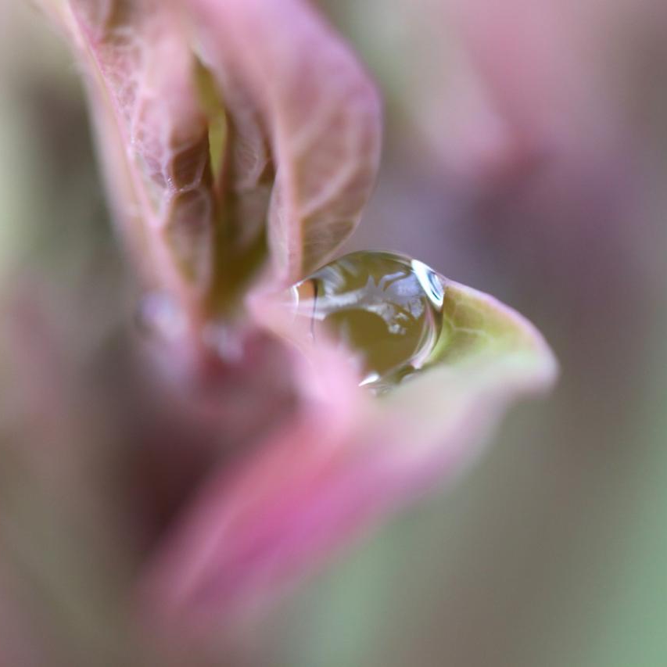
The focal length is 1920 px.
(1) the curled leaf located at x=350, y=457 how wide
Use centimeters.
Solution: 0.6cm.
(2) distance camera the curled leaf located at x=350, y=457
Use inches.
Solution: 2.0in.
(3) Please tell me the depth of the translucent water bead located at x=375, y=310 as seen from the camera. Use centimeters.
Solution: 4.6cm.
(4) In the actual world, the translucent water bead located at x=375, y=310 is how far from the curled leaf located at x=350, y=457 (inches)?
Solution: 0.3in.
